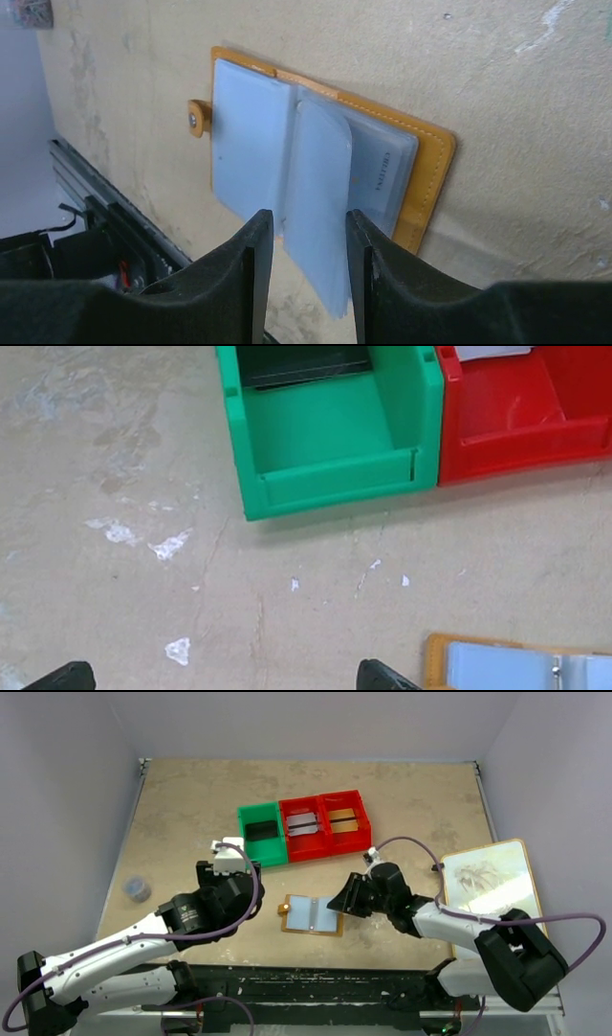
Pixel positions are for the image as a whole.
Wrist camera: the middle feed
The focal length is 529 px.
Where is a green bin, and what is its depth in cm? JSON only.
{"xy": [335, 486], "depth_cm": 31.9}
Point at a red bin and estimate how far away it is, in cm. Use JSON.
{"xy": [541, 445], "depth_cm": 31.8}
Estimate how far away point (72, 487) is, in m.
0.367
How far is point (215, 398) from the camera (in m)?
0.380
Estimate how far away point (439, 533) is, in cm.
34.6
